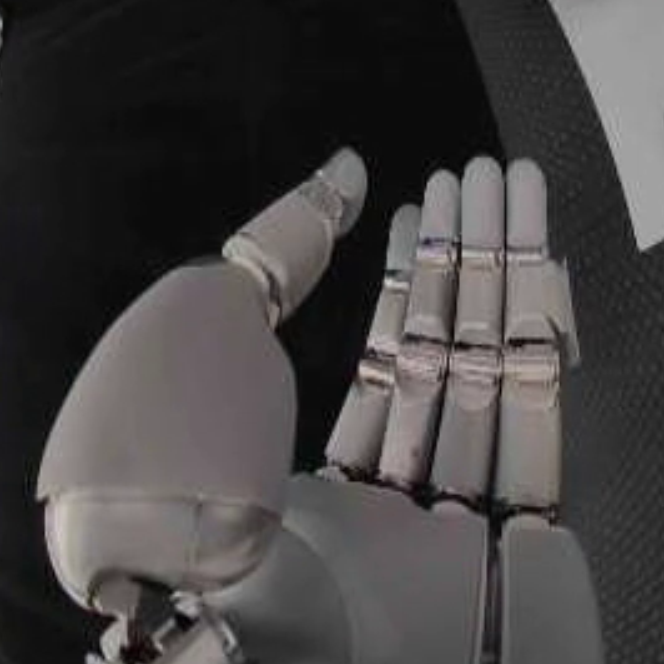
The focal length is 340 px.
If you measured straight from the spot at 592,198 to the spot at 93,83 with a ruler, what would you get? Use inches. Answer in a sentence.
In the real scene, the spot at 592,198 and the spot at 93,83 are separated by 48.3 inches, point to point.

I want the one farther from the camera, the spot at 570,156 or the spot at 138,13. Answer in a sentence.
Comparing how far the spot at 570,156 and the spot at 138,13 are from the camera, the farther is the spot at 138,13.

How far apart are the spot at 138,13 and the spot at 570,156 in real space, point to point? Use inches. Answer in a sentence.
The segment joining the spot at 138,13 and the spot at 570,156 has a length of 49.2 inches.

Check whether the spot at 93,83 lies at a greater depth than the spot at 585,16. (yes/no)
yes

Could you estimate how far the spot at 607,213 is from the camera? Use inches. Answer in a sentence.
By my estimate, the spot at 607,213 is 7.8 inches from the camera.

Can you estimate how far the spot at 88,63 is from the spot at 585,16? Use inches. Answer in a sentence.
The spot at 585,16 and the spot at 88,63 are 51.5 inches apart.

